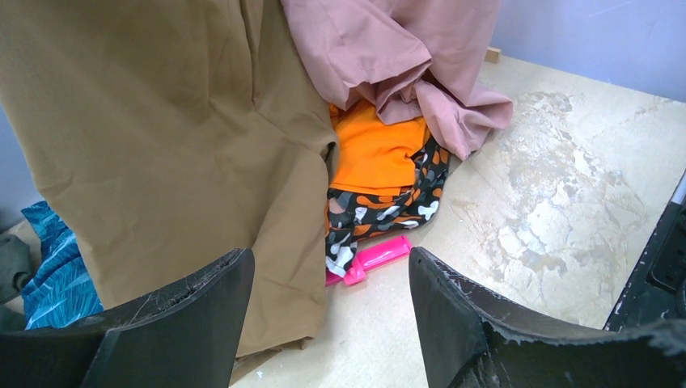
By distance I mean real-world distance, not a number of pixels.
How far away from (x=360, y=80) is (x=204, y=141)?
0.186 meters

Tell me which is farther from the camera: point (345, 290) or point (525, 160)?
point (525, 160)

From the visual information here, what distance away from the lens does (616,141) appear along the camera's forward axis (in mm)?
498

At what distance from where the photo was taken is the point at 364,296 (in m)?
0.392

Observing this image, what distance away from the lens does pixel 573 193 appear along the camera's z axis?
44.8cm

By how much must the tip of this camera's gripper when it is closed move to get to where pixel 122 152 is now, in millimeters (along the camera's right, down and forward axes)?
(-148, -56, 90)

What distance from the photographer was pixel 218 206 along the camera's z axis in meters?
0.339

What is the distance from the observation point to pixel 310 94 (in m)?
0.417

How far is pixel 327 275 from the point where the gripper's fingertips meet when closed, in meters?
0.258

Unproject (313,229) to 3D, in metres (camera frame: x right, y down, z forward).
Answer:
(-0.038, 0.036, 0.386)

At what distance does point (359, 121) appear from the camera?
0.475 meters

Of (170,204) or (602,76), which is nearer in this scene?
(170,204)

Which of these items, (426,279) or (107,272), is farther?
(107,272)

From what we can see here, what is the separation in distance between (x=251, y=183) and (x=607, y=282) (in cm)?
39.8

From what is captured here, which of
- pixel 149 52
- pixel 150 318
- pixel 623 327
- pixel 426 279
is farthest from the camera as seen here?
pixel 623 327

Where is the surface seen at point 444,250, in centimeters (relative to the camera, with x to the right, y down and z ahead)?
(11.6, 6.3, 41.7)

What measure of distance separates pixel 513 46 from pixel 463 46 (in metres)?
0.378

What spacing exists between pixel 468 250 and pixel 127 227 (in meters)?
0.347

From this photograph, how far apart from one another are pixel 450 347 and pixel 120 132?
249 millimetres

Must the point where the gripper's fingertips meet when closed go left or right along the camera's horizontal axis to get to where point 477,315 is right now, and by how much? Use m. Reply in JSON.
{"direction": "right", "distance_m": 0.036}

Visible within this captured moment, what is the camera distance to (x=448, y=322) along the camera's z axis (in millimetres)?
91

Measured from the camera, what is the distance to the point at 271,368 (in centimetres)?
35.3

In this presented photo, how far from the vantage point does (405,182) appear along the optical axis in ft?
1.515

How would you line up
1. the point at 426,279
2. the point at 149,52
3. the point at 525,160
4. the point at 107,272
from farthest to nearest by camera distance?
the point at 525,160 → the point at 107,272 → the point at 149,52 → the point at 426,279

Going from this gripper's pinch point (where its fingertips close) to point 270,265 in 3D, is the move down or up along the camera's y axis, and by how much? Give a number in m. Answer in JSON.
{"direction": "down", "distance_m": 0.047}

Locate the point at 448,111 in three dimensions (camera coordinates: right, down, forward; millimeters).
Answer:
(126, -108, 435)

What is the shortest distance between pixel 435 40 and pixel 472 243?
249mm
